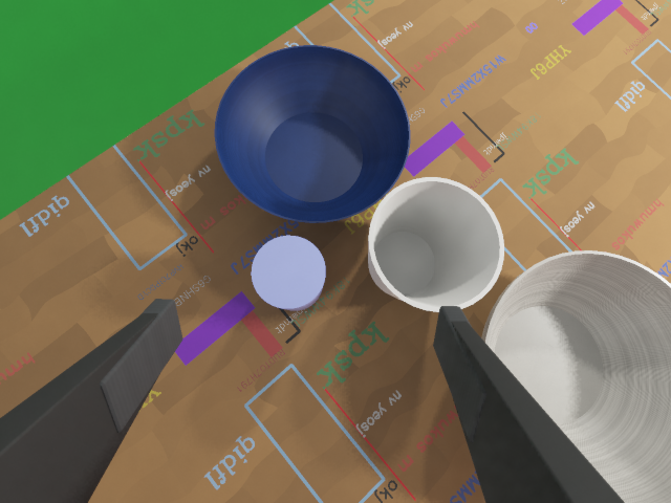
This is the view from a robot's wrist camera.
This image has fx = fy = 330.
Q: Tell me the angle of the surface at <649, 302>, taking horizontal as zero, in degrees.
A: 62
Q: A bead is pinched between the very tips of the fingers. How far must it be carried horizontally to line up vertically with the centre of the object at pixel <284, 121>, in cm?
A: 14.7
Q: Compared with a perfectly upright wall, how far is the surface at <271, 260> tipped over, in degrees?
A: 90
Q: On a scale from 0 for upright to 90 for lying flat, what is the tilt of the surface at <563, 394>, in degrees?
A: 90
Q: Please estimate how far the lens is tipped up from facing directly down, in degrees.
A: 12
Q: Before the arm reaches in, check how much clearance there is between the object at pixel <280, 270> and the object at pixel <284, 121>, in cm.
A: 1.6
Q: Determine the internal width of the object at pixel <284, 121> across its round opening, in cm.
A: 15.0
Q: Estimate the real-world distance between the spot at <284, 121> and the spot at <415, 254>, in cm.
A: 17.2
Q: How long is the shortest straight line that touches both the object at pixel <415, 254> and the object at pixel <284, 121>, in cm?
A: 1.0
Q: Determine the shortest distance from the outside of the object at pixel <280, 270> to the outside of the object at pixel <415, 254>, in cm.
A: 3.0
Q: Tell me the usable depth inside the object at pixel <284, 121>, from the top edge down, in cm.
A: 4.4
